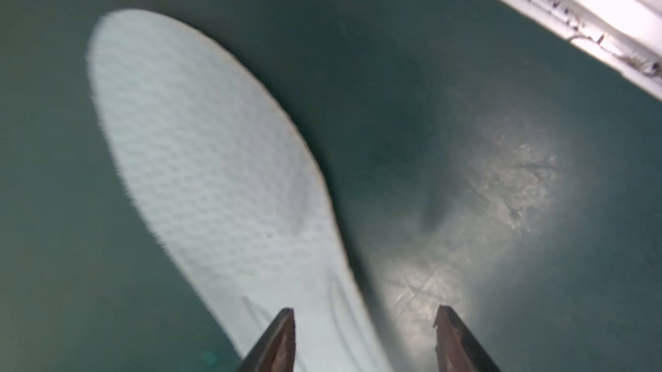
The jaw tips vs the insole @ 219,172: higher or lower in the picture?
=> lower
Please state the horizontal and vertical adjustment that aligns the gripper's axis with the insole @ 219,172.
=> 6.5 cm to the left and 3.3 cm up
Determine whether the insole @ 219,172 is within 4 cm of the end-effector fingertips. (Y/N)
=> N
